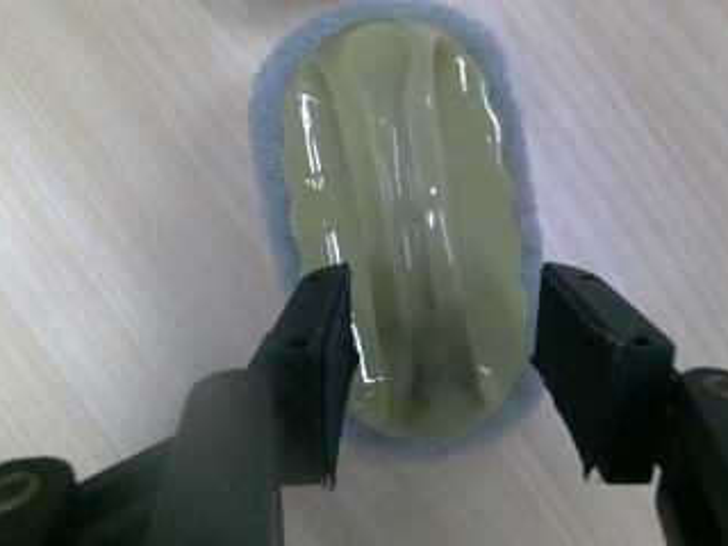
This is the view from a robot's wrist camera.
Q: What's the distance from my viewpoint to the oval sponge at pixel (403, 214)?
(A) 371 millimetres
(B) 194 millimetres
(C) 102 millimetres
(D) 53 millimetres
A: C
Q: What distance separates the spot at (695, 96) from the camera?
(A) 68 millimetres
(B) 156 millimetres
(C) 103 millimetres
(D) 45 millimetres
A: B
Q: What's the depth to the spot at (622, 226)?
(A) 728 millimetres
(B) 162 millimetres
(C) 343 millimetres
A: B
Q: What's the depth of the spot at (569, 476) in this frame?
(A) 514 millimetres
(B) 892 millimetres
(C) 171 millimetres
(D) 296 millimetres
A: C
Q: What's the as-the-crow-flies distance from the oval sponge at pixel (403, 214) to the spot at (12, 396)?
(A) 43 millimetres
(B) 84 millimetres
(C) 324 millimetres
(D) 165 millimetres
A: D
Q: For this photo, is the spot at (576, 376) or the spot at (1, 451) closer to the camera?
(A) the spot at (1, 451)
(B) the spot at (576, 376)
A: B
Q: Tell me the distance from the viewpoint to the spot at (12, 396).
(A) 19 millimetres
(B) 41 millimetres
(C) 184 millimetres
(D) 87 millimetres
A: C
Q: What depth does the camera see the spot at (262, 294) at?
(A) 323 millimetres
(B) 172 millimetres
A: B
